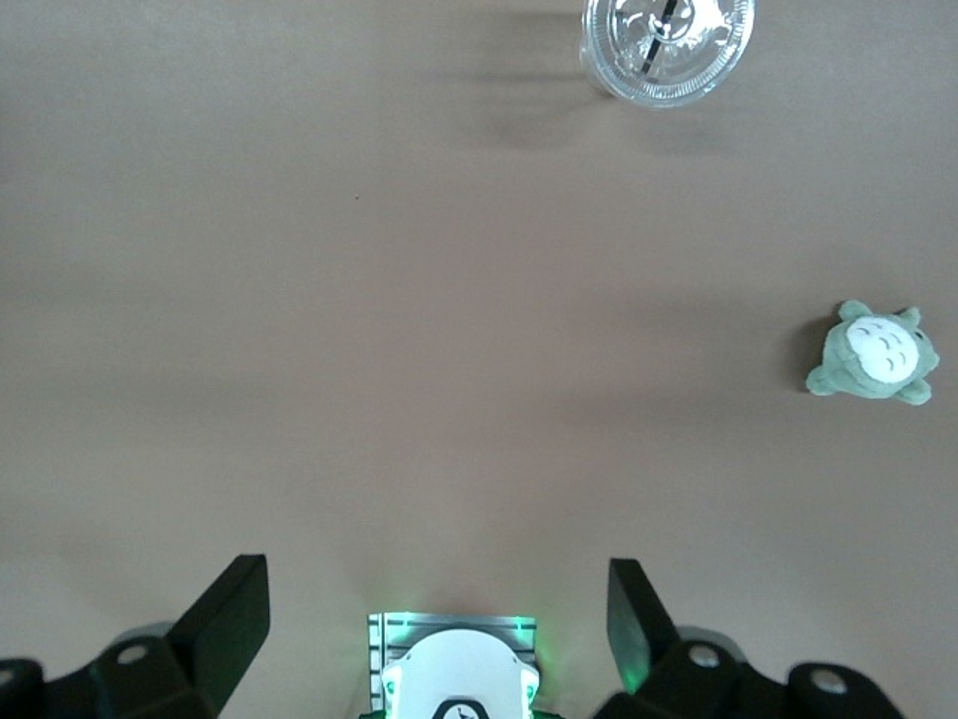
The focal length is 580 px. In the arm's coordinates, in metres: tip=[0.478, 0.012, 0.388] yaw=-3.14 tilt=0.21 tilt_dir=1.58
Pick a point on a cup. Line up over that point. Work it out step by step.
Cup: pixel (669, 45)
Spot straight below the gripper: (465, 288)
Gap right in the picture ≈ 0.129 m
Gap up in the picture ≈ 0.178 m
Picture right, in the arm's axes = (cos(yaw), sin(yaw)) = (cos(-3.14), sin(-3.14)) = (-1.000, -0.002)
Picture up, in the arm's axes = (-sin(yaw), cos(yaw)) = (0.002, -1.000)
Move = gap right × picture right + gap up × picture up = 0.129 × (-1.000, -0.002) + 0.178 × (0.002, -1.000) = (-0.129, -0.178) m
Goal = tip + move = (0.478, 0.012) + (-0.129, -0.178) = (0.349, -0.166) m
Distance to move = √((-0.129)² + (-0.178)²) = 0.220 m
Lined up to begin with (within 0.02 m)? 0.220 ≥ 0.02, so no
